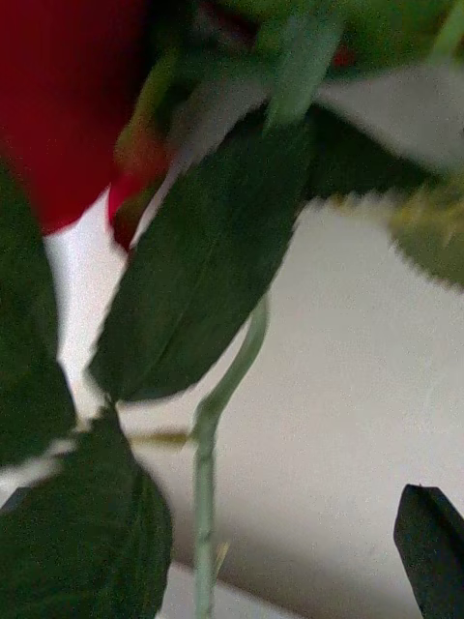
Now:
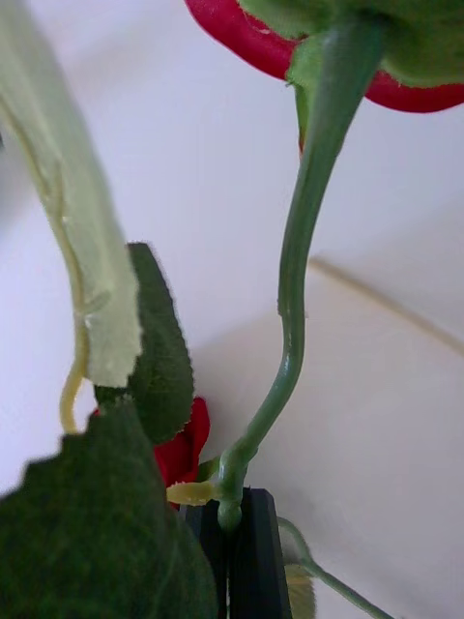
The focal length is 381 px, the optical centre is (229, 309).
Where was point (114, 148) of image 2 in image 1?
out of view
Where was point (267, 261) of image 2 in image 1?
out of view
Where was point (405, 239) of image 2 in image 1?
out of view
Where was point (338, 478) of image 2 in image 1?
out of view
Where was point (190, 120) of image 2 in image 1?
out of view
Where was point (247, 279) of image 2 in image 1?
out of view
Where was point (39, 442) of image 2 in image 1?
out of view
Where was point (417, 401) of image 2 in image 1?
out of view
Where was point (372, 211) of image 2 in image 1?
out of view
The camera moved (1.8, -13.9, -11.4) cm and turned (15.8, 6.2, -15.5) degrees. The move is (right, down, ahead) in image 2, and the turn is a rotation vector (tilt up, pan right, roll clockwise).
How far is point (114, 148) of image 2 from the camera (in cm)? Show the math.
In image 1: out of view, so can't triangulate
Depth ≈ 22.3 cm
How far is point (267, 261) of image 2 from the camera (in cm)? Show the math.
In image 1: out of view, so can't triangulate
Depth ≈ 21.3 cm
